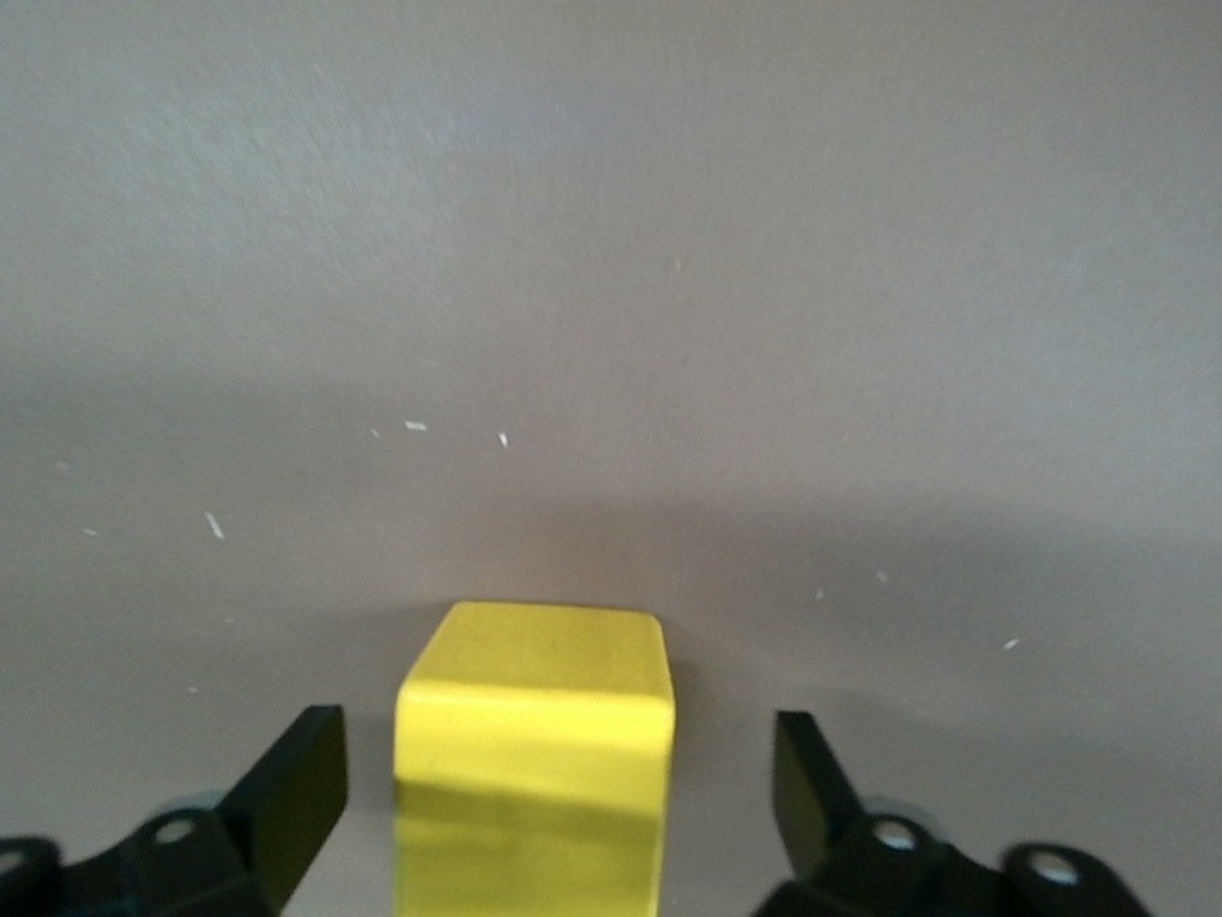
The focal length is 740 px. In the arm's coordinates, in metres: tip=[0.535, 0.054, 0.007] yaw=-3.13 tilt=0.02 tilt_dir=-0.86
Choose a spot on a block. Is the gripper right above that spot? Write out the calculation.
Block: at (535, 736)
Where the gripper would land: (567, 730)
Gap right in the picture ≈ -0.003 m
Gap up in the picture ≈ 0.015 m
Picture right, in the arm's axes = (cos(yaw), sin(yaw)) = (cos(-3.13), sin(-3.13)) = (-1.000, -0.012)
Picture up, in the arm's axes = (-sin(yaw), cos(yaw)) = (0.012, -1.000)
Move = gap right × picture right + gap up × picture up = -0.003 × (-1.000, -0.012) + 0.015 × (0.012, -1.000) = (0.003, -0.015) m
Goal = tip + move = (0.535, 0.054) + (0.003, -0.015) = (0.538, 0.039) m
Length of the move = √(0.003² + (-0.015)²) = 0.015 m
Lined up (within 0.02 m)? 0.015 < 0.02, so yes
